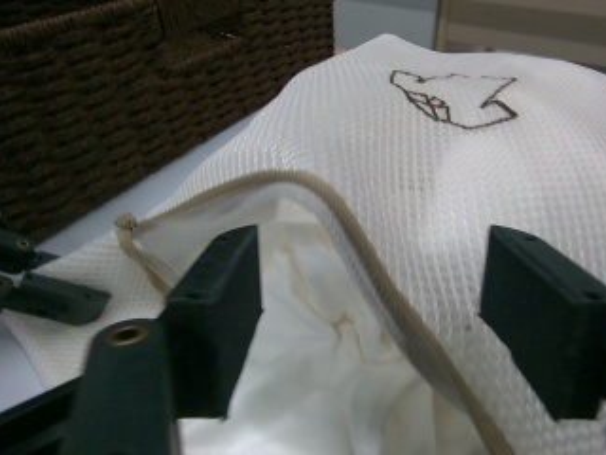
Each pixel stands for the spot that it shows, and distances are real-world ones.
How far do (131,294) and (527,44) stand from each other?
1392mm

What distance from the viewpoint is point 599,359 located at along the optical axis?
0.07 m

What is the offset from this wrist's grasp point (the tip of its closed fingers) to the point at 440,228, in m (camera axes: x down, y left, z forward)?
(-0.006, -0.024, 0.013)

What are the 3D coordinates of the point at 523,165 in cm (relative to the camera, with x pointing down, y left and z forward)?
(-2.3, -8.1, 14.5)

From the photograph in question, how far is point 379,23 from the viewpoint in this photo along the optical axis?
1.43 m

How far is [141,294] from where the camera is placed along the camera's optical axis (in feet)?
0.74

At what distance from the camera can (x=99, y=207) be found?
0.31 metres

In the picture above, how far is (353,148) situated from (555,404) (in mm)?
104

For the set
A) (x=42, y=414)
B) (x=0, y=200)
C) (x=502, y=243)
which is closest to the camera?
(x=42, y=414)

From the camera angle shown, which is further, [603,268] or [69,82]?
[69,82]

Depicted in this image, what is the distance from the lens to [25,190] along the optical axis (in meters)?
0.27

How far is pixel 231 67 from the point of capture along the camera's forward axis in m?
0.36

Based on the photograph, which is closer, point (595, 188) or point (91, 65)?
point (595, 188)

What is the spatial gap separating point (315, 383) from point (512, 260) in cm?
11.8

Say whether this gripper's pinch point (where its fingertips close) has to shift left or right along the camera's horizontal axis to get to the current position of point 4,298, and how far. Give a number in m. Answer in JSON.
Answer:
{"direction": "left", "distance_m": 0.153}

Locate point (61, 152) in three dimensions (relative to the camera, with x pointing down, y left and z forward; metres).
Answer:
(-0.048, 0.154, 0.276)

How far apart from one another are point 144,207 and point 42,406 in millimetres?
253

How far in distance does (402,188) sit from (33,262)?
0.631ft

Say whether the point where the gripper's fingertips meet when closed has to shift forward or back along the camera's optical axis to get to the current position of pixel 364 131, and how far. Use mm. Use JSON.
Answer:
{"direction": "forward", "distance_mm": 49}

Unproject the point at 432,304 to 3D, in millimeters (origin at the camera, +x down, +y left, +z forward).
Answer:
(20, -34, 107)

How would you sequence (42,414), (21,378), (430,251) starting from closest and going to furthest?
(42,414) < (430,251) < (21,378)

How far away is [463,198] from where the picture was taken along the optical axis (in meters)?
0.13

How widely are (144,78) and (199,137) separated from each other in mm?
69

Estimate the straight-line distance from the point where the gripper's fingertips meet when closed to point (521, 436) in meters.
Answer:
0.06

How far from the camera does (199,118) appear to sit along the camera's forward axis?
352 mm

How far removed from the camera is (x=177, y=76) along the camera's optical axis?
322 mm

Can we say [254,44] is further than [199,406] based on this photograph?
Yes
